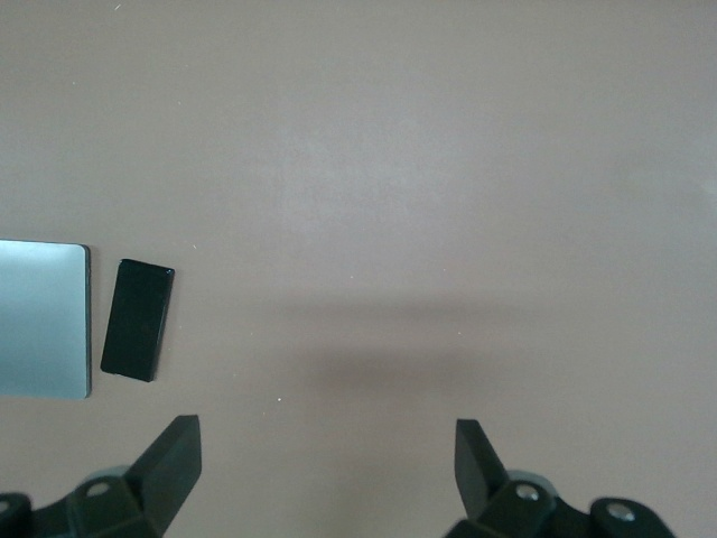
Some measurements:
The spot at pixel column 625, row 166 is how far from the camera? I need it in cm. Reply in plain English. Looking through the camera, the spot at pixel column 625, row 166 is about 55.0 centimeters away.
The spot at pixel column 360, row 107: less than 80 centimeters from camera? yes
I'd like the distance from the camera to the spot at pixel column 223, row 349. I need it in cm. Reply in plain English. Measured from the camera, the spot at pixel column 223, row 349 is 58.6 centimeters away.
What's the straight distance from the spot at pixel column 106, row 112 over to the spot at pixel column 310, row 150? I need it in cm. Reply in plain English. The real-world distance between the spot at pixel column 106, row 112 and the spot at pixel column 310, row 150 is approximately 27.2 centimeters.
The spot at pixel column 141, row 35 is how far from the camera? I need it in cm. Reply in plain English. Measured from the camera, the spot at pixel column 141, row 35 is 55.1 centimeters away.
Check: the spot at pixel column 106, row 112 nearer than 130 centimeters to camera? yes
